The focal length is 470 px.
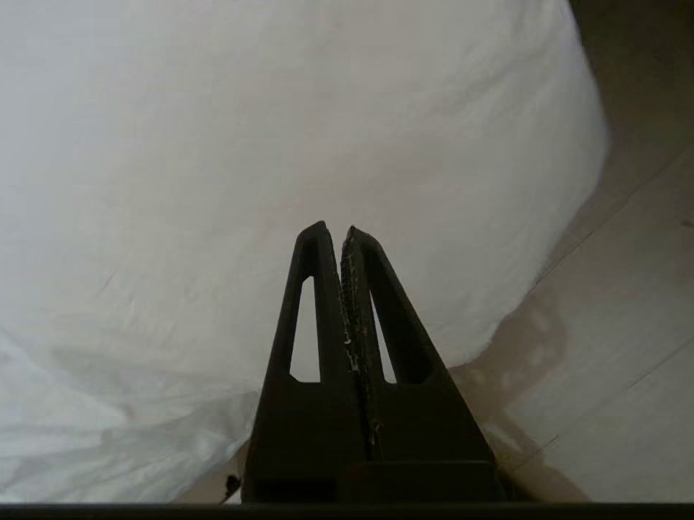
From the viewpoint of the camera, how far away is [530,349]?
2.567 ft

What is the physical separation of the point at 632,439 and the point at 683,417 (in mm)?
78

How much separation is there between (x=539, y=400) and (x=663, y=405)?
0.176m

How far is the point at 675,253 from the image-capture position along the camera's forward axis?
70.9cm

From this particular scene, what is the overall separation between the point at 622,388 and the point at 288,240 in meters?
0.720

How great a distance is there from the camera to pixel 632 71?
2.250 ft

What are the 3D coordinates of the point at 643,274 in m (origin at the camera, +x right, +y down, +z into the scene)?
(0.435, 0.022, 0.724)

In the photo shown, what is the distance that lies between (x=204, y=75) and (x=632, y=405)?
82.4 cm

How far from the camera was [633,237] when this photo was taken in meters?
0.717

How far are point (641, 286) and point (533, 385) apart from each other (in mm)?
222

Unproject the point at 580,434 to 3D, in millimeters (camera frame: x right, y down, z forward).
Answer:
(382, 287, 795)

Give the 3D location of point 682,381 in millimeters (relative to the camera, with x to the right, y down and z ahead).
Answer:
(504, 184, 743)

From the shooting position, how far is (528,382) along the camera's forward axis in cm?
79.4

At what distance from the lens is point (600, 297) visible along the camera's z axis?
742 millimetres

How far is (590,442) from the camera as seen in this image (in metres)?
0.795

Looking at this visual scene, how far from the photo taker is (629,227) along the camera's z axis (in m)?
0.715

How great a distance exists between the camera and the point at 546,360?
78.0cm
